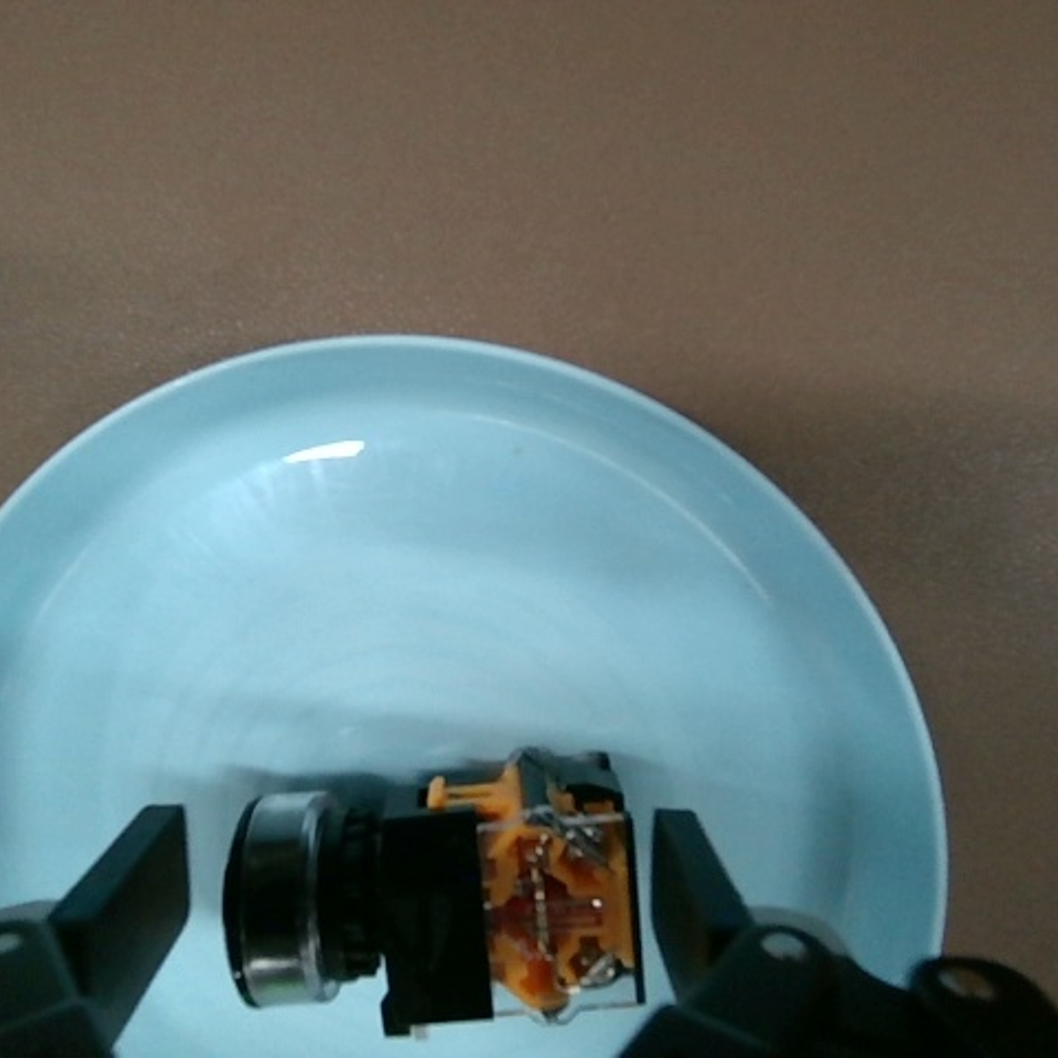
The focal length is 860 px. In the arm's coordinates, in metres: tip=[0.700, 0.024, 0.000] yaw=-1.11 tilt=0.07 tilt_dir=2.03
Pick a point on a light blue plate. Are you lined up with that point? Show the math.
Light blue plate: pixel (424, 574)
Going straight down, the gripper lands at: (418, 861)
Error right in the image ≈ 0.003 m
Error up in the image ≈ 0.056 m
Image right, in the arm's axes = (cos(yaw), sin(yaw)) = (cos(-1.11), sin(-1.11)) = (0.445, -0.896)
Image up, in the arm's axes = (-sin(yaw), cos(yaw)) = (0.896, 0.445)
Move = error right * image right + error up * image up = 0.003 * (0.445, -0.896) + 0.056 * (0.896, 0.445) = (0.052, 0.022) m
Target = tip + move = (0.700, 0.024) + (0.052, 0.022) = (0.752, 0.046) m
Length of the move = sqrt(0.052^2 + 0.022^2) = 0.056 m
Lined up (within 0.02 m)? 0.056 >= 0.02, so no
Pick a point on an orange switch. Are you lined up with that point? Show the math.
Orange switch: pixel (466, 909)
Going straight down, the gripper lands at: (418, 861)
Error right in the image ≈ 0.011 m
Error up in the image ≈ 0.005 m (as if seen from straight overhead; perspective puts the point's pixel below the landing spot)
Image right, in the arm's axes = (cos(yaw), sin(yaw)) = (cos(-1.11), sin(-1.11)) = (0.445, -0.896)
Image up, in the arm's axes = (-sin(yaw), cos(yaw)) = (0.896, 0.445)
Move = error right * image right + error up * image up = 0.011 * (0.445, -0.896) + 0.005 * (0.896, 0.445) = (0.009, -0.008) m
Target = tip + move = (0.700, 0.024) + (0.009, -0.008) = (0.709, 0.016) m
Length of the move = sqrt(0.009^2 + (-0.008)^2) = 0.012 m
Lined up (within 0.02 m)? 0.012 < 0.02, so yes
